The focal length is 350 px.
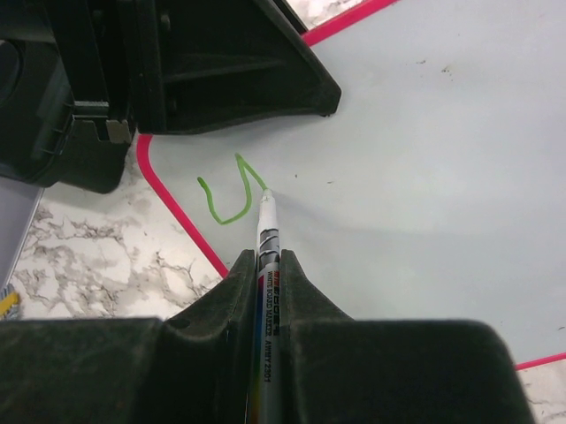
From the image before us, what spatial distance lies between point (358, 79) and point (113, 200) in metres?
0.416

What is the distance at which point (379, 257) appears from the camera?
0.702 ft

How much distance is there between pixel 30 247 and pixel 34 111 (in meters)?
0.249

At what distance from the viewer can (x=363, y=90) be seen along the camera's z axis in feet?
0.524

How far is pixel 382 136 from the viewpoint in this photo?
174mm

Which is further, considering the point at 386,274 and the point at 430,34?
the point at 386,274

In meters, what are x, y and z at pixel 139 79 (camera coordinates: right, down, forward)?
(-0.048, -0.044, 0.113)

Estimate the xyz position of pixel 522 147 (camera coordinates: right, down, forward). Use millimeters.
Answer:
(125, -35, 181)

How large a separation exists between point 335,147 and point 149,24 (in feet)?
0.334

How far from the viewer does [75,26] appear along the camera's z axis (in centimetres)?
9.4

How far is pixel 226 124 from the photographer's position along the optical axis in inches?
5.61

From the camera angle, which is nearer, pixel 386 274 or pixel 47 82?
pixel 386 274

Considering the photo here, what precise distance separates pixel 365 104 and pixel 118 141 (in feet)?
0.358

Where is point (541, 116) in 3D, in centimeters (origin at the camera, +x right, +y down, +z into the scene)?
(12.8, -4.9, 17.2)

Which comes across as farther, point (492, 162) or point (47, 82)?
point (47, 82)

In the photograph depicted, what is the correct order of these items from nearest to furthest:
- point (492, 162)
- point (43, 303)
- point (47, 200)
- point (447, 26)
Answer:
1. point (447, 26)
2. point (492, 162)
3. point (43, 303)
4. point (47, 200)

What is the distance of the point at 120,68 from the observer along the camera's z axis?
11.2 centimetres

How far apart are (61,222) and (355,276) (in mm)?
462

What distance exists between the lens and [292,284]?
0.106 m

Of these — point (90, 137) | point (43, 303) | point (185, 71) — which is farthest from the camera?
point (43, 303)

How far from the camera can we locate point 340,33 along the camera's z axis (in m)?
0.145

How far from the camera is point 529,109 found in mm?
170
